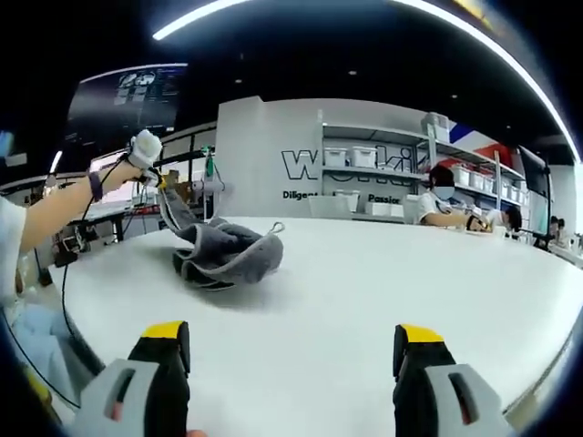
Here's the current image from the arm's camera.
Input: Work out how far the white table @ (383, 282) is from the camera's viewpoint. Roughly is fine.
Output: The depth is 0.31 m.
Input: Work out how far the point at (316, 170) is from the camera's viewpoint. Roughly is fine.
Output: The depth is 2.73 m.
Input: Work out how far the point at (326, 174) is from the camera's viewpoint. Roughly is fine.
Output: The depth is 2.70 m.
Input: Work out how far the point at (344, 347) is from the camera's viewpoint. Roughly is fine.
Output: The depth is 0.16 m.
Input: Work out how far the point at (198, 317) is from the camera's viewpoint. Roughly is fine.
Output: The depth is 0.20 m.
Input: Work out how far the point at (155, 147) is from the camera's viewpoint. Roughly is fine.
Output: The depth is 0.29 m.
